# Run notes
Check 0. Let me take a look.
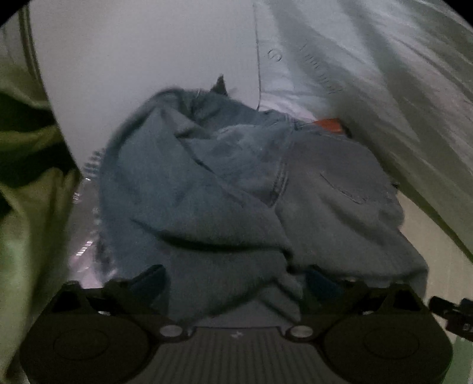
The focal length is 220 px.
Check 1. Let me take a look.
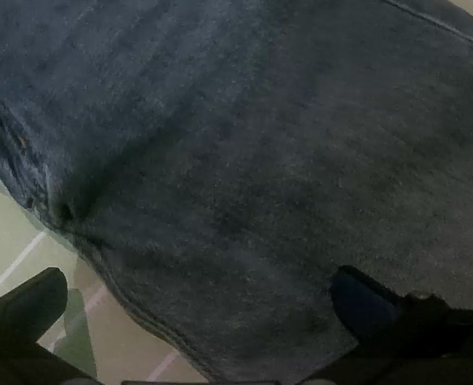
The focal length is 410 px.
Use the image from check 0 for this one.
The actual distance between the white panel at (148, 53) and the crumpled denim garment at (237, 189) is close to 239 mm.
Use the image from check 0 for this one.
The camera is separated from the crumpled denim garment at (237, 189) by 193 mm.
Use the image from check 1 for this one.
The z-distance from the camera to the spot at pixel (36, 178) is 129 mm.
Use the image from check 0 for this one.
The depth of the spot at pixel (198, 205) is 176 mm.
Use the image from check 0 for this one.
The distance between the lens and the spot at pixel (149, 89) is 262 mm.
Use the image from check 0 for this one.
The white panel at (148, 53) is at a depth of 227 mm.
